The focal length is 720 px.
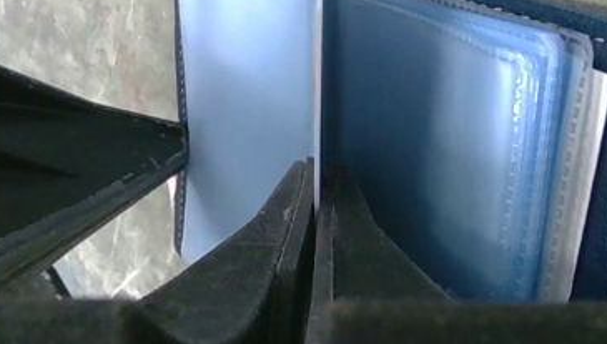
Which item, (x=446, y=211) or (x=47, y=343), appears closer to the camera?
(x=47, y=343)

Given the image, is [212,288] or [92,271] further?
[92,271]

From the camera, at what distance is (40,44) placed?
0.325 m

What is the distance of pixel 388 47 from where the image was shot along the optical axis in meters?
0.136

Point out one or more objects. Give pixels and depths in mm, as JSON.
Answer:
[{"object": "held card", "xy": [318, 49], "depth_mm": 151}]

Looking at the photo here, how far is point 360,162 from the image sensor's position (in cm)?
15.1

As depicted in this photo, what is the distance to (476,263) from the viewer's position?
0.129 meters

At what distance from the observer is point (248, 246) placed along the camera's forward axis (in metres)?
0.099

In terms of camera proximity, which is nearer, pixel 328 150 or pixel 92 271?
pixel 328 150

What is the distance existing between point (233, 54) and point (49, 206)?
0.058 meters

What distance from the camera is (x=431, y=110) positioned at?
0.425 ft

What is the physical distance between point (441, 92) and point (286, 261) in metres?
0.049

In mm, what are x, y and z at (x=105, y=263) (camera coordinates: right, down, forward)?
(-80, 36, 305)

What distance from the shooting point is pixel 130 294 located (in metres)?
0.291

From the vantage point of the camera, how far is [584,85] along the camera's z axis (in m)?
0.104

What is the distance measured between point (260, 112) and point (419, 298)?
4.10 inches

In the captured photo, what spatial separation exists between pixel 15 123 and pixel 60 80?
0.126 m

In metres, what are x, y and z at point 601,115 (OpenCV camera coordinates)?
(0.044, -0.008, 0.104)
